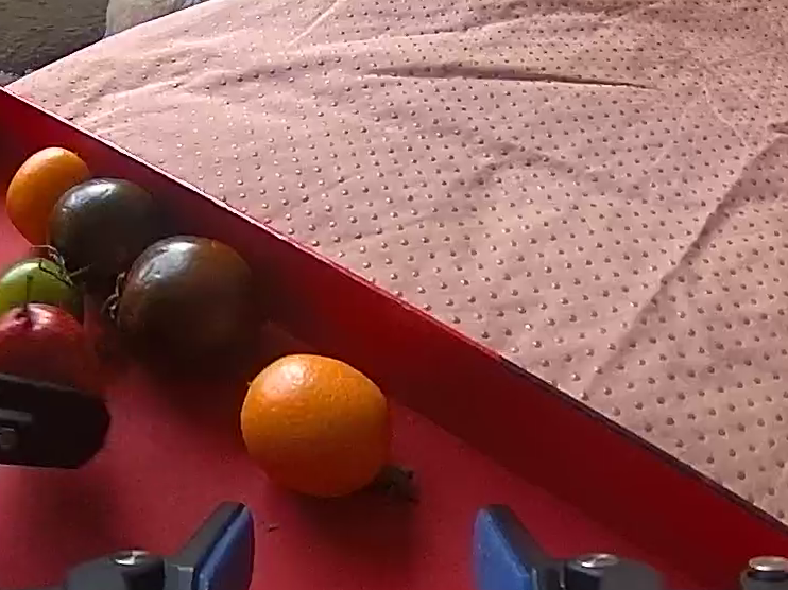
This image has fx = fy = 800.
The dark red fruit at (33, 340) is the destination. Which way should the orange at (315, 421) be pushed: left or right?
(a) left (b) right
a
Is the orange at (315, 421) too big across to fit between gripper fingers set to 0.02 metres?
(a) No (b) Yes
b
